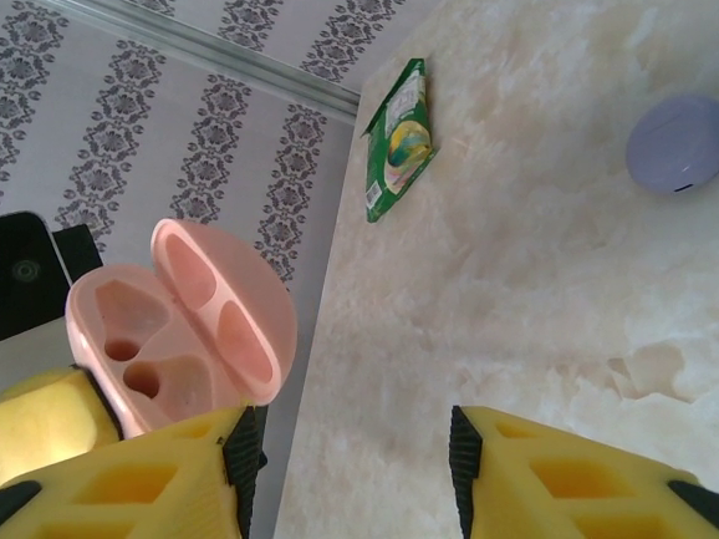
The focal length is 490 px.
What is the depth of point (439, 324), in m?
0.415
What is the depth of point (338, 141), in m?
0.837
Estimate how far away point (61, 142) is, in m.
0.667
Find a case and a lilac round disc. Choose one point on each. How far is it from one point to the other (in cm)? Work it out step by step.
Case: at (139, 352), depth ≈ 10.7 cm
Lilac round disc: at (682, 143), depth ≈ 22.8 cm
Difference across the image ≈ 21.5 cm
Depth difference = 22.8 - 10.7 = 12.1 cm
Distance = √(difference across the image² + depth difference²) = √(21.5² + 12.1²) = 24.7 cm
